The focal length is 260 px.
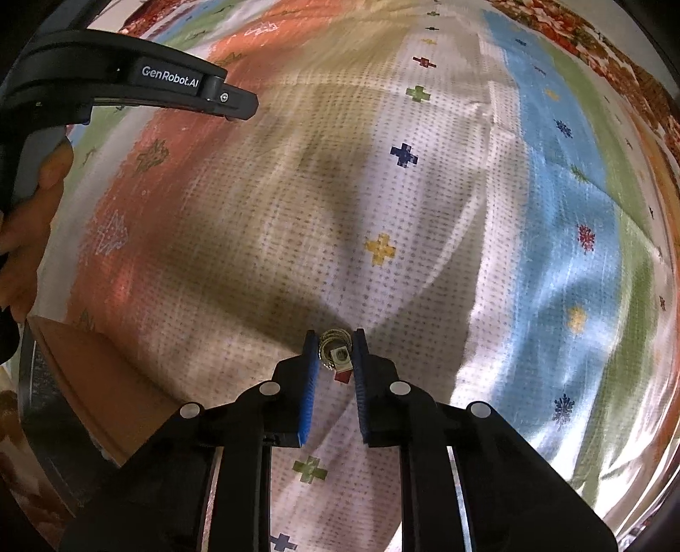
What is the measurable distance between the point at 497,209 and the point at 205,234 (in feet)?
0.544

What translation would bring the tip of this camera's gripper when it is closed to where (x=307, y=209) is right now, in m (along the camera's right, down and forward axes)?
(-0.017, -0.072, 0.002)

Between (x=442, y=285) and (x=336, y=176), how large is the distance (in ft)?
0.259

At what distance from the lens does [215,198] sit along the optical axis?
0.136m

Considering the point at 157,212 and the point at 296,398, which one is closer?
the point at 296,398

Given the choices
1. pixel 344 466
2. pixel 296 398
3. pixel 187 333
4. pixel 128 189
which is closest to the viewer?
pixel 296 398

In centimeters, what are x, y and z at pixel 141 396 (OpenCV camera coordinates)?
(-11.0, 6.6, 10.3)

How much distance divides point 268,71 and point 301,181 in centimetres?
12.7

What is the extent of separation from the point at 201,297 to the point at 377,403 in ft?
0.336

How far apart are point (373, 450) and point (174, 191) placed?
0.618 ft

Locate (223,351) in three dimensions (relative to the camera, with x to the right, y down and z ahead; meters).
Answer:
(-0.058, 0.037, 0.118)

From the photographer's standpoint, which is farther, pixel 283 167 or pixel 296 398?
pixel 283 167

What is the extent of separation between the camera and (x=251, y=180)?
0.449ft

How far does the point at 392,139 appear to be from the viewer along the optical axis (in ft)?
0.446

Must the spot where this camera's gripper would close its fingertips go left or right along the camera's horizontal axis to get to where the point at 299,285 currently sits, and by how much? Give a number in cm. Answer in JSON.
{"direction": "left", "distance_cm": 2.0}

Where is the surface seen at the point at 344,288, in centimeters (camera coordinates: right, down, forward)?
(0.2, 0.5, 12.2)

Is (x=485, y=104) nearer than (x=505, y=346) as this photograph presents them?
No

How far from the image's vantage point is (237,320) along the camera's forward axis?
121 mm

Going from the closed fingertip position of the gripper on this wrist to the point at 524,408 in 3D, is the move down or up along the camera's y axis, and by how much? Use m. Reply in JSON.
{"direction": "down", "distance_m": 0.035}

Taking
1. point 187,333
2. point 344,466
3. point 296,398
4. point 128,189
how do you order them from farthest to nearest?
point 128,189, point 187,333, point 344,466, point 296,398

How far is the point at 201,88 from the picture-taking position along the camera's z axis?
60 millimetres

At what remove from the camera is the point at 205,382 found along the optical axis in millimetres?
115

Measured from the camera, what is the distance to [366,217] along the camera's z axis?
0.420 ft

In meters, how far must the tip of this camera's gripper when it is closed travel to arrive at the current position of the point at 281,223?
0.071

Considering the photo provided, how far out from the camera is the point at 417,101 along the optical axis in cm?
14.0

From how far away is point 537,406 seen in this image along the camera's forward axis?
10.2cm

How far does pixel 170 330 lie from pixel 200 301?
1.06 inches
